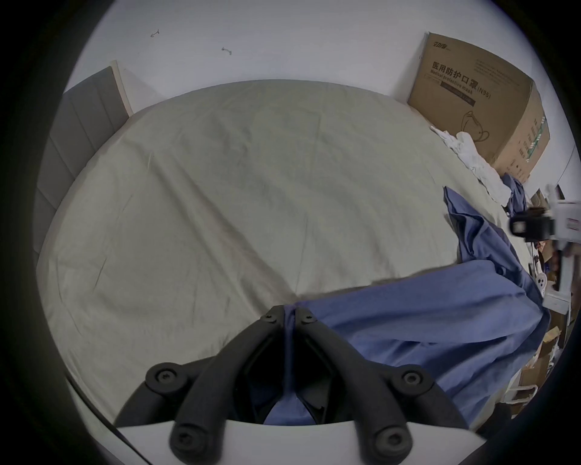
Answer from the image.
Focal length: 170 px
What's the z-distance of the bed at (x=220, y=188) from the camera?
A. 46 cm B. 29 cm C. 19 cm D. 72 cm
C

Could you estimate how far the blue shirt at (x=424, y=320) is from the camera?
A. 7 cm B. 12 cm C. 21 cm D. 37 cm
B

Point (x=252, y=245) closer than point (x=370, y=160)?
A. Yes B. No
A

